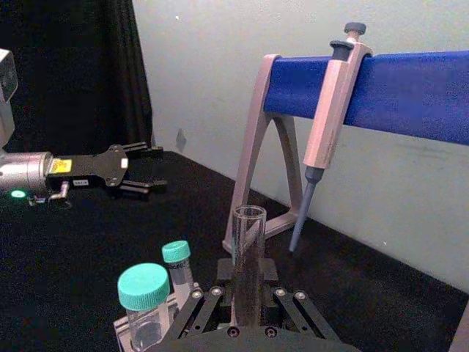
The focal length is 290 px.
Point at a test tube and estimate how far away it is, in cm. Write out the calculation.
Position in the image: (248, 238)
Edges: (234, 265), (261, 266)
Size in the image = sqrt((261 - 234)^2 + (266 - 265)^2) = 27 px
Physical size: about 1.4 cm
Depth = focal length * physical size / size in the image = 290 * 1.4 / 27 = 15.0 cm
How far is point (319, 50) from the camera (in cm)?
43.2
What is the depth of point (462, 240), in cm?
33.8
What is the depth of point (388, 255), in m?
0.41
